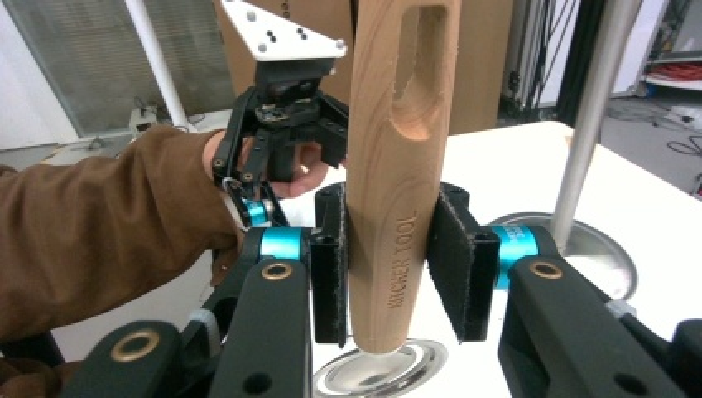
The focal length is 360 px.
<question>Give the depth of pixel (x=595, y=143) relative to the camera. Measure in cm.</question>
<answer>28.8 cm.</answer>
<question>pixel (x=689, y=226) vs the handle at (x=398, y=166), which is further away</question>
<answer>Pixel (x=689, y=226).</answer>
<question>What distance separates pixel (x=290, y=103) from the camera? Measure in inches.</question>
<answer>10.9 in.</answer>
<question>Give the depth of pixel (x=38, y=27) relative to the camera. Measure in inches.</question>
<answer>78.9 in.</answer>
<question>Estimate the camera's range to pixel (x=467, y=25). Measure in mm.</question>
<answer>1730 mm.</answer>
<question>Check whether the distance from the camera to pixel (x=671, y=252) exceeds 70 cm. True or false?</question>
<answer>False.</answer>
